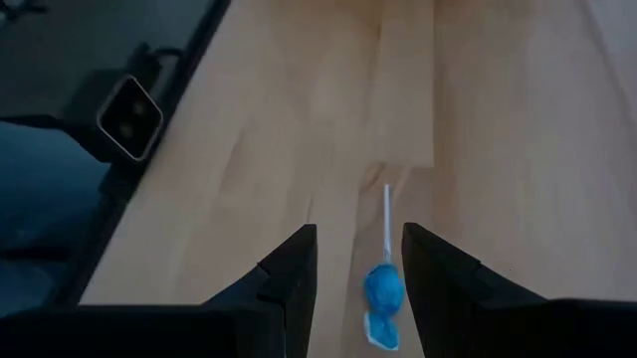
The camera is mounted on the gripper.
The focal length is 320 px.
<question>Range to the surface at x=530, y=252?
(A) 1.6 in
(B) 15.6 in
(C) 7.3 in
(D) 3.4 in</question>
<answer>C</answer>
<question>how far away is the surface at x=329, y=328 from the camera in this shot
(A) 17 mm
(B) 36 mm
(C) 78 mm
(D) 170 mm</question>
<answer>D</answer>
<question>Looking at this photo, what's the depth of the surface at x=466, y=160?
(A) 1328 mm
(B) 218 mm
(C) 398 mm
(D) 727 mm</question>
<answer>B</answer>
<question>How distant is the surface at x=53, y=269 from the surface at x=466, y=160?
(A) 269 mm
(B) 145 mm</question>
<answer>A</answer>
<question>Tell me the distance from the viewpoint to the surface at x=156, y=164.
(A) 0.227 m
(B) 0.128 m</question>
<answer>A</answer>
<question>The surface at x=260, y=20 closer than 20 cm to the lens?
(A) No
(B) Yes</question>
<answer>A</answer>
